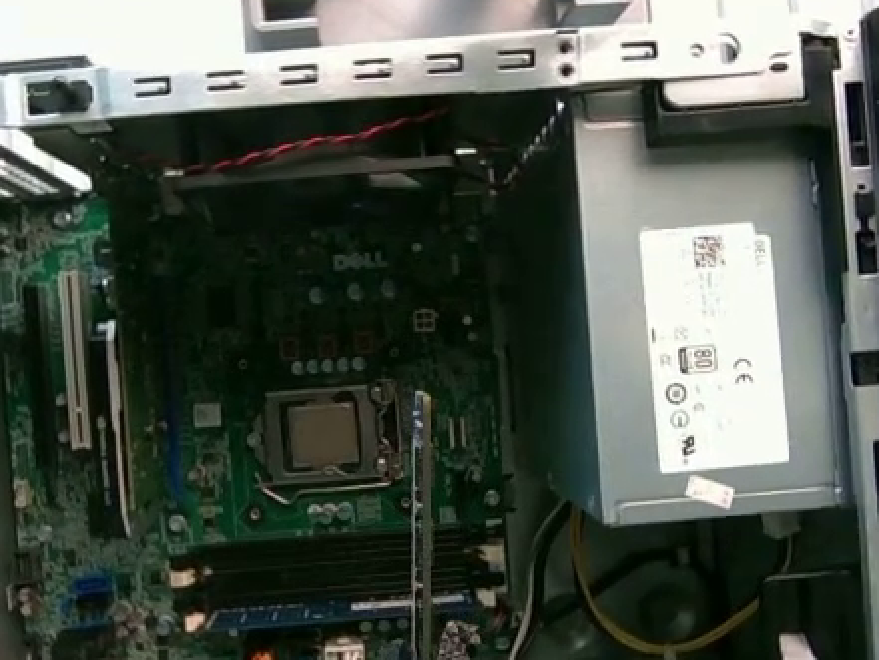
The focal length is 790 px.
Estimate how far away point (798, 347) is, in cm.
25.2
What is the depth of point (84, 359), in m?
0.377
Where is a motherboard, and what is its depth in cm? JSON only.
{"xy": [218, 365], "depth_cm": 39.2}
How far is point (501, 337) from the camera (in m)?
0.397
